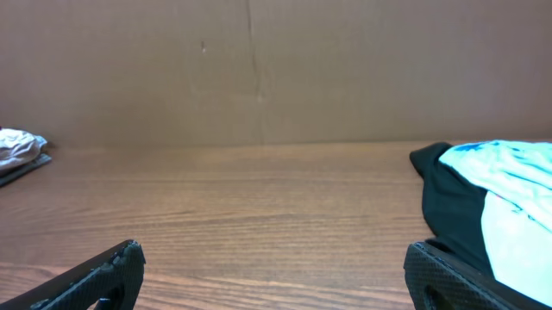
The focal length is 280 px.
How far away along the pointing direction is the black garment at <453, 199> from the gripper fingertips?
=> 25.2 cm
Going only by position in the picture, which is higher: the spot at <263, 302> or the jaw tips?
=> the jaw tips
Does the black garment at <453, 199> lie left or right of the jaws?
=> right
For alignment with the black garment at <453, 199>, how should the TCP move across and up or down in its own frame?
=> right: 24.6 cm, down: 14.5 cm
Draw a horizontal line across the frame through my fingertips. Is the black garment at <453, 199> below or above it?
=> above
